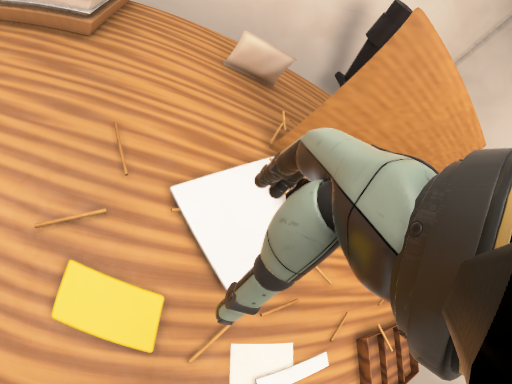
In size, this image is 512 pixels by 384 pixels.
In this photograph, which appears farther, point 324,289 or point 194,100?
point 194,100

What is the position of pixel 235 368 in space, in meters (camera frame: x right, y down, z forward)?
(-0.032, 0.280, 0.315)

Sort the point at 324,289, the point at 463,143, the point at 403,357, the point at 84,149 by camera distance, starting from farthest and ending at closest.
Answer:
the point at 463,143
the point at 403,357
the point at 324,289
the point at 84,149

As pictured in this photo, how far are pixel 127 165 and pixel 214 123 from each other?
0.241 metres

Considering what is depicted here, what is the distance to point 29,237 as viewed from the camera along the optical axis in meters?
0.236

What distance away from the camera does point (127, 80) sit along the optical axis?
1.521 ft

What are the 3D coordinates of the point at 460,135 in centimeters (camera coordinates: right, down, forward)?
(63.7, -17.6, 55.7)

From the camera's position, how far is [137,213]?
35.7 cm

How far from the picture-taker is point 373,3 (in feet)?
3.328

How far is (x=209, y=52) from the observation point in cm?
70.3

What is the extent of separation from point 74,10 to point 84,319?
2.259ft

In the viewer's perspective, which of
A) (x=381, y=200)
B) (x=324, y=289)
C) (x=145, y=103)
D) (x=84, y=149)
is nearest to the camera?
(x=381, y=200)

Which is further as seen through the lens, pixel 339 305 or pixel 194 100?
pixel 194 100

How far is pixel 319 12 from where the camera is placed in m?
1.104

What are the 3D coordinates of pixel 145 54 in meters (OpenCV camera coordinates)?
(-0.296, -0.369, 0.535)

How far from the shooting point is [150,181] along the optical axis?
1.298 feet

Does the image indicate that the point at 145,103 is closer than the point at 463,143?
Yes

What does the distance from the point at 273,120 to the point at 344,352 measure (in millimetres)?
646

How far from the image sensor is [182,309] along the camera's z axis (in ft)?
1.068

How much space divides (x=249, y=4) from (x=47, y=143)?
4.103ft

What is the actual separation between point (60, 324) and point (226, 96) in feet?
2.064

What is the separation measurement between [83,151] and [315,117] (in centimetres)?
47.5

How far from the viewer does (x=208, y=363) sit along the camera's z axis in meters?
0.301
